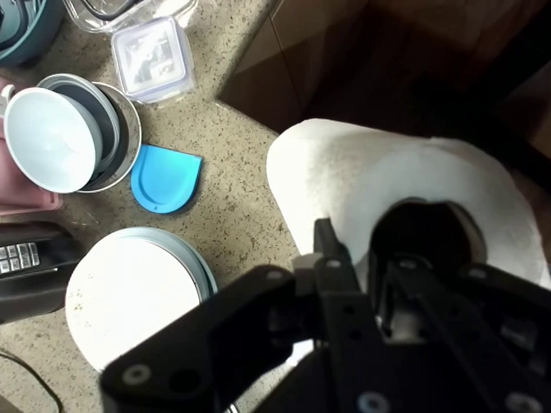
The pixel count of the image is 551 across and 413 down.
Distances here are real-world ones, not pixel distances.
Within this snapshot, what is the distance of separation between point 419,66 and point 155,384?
1.536 m

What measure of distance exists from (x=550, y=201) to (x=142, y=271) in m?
1.353

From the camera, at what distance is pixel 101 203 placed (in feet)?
2.267

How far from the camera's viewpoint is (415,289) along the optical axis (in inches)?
4.50

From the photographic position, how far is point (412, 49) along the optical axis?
144.1 cm

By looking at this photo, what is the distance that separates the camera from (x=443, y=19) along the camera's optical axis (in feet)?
4.694

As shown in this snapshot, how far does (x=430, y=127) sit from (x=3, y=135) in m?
1.238

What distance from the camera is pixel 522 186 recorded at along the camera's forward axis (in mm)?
1382

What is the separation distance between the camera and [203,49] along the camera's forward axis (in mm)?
674

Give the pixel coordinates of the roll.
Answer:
(312, 167)

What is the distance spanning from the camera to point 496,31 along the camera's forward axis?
140.3cm

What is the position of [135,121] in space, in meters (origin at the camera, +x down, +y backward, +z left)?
(-0.135, -0.664, 0.221)

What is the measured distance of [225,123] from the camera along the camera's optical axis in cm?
66.3

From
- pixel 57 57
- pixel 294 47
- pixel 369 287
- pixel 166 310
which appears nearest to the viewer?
pixel 369 287

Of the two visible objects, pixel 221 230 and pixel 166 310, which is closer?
pixel 166 310

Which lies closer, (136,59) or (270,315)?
(270,315)

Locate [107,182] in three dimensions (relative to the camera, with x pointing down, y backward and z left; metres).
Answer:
(-0.038, -0.653, 0.261)

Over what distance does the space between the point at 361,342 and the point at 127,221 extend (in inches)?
25.56
